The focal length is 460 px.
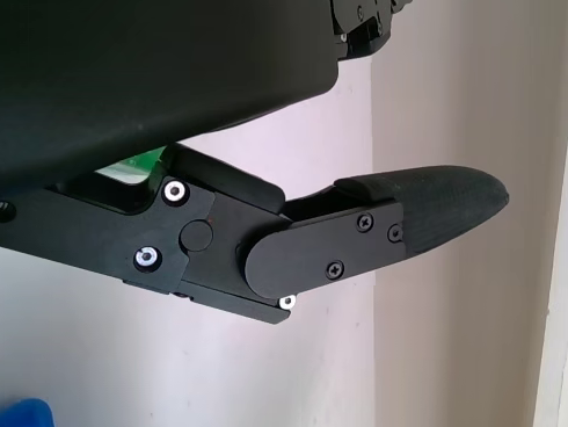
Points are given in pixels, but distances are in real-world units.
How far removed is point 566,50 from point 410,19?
164mm

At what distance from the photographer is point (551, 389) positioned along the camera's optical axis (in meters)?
0.510

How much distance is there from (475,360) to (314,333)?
0.249 metres

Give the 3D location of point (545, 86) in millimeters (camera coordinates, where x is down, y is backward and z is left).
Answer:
(-132, -455, -273)

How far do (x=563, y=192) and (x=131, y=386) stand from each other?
0.441 meters

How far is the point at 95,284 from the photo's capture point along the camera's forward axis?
8.25 inches

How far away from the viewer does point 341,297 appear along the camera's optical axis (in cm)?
49.0

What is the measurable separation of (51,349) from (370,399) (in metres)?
0.508

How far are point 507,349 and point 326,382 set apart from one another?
23.1 cm

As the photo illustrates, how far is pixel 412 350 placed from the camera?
592 millimetres

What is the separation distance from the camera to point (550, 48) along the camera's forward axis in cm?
44.6

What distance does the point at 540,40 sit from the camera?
1.469 feet

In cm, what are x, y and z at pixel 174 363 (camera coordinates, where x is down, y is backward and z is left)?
(8.4, -26.3, 6.2)

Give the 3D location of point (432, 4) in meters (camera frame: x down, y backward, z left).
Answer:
(-0.232, -0.485, -0.165)

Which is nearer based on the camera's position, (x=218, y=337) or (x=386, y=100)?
(x=218, y=337)

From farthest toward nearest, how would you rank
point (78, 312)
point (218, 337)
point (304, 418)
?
point (304, 418) → point (218, 337) → point (78, 312)

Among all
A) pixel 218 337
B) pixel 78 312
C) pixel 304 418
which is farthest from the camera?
pixel 304 418

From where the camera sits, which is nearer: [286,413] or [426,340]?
[286,413]

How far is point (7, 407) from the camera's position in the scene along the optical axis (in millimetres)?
180

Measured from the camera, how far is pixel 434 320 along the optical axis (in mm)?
569

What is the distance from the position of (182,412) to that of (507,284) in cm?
40.2

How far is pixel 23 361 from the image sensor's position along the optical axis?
0.184 meters
